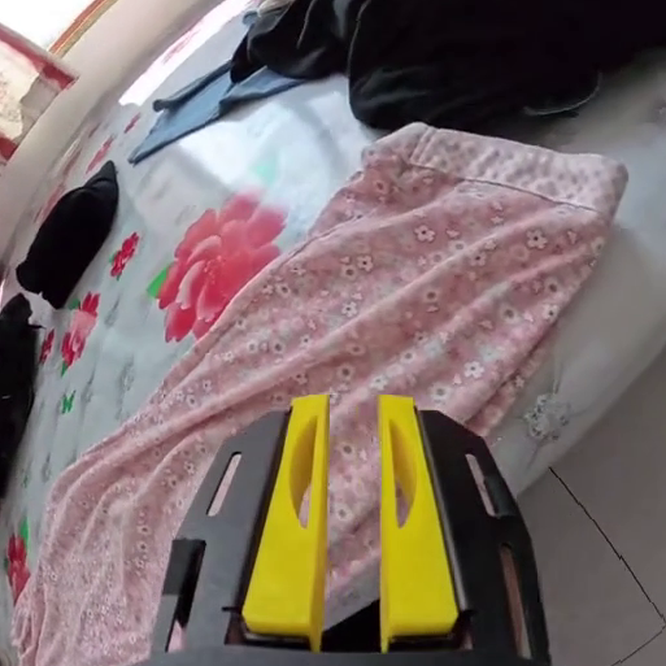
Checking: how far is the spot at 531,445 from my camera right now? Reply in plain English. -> The spot at 531,445 sits 0.184 metres from the camera.
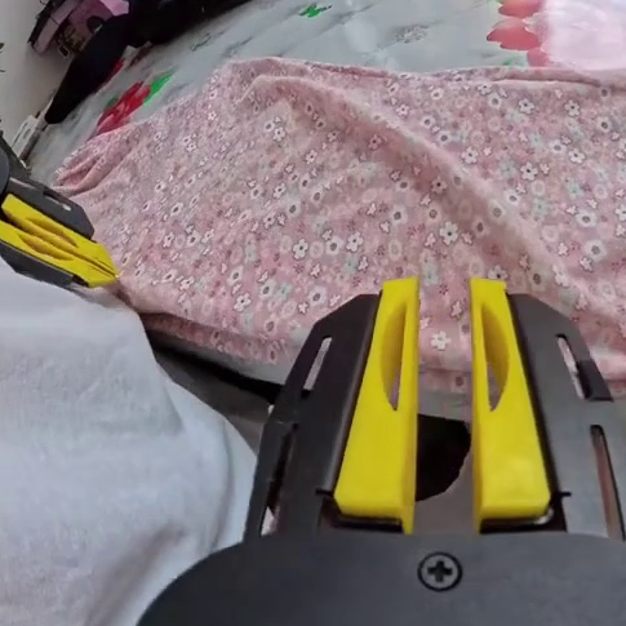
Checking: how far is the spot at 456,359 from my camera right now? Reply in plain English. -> The spot at 456,359 sits 0.173 metres from the camera.
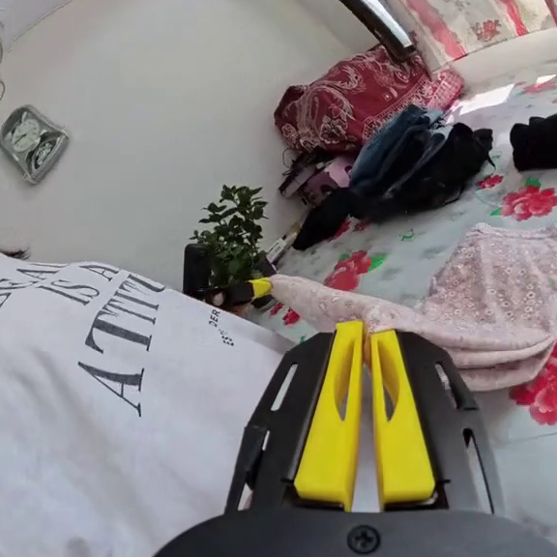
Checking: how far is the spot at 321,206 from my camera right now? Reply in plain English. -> The spot at 321,206 sits 1.147 metres from the camera.
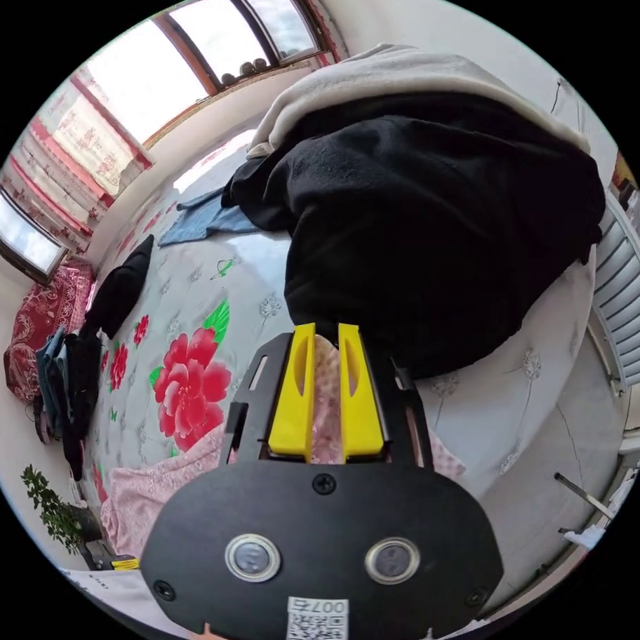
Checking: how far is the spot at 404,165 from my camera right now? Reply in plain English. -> The spot at 404,165 sits 0.096 metres from the camera.
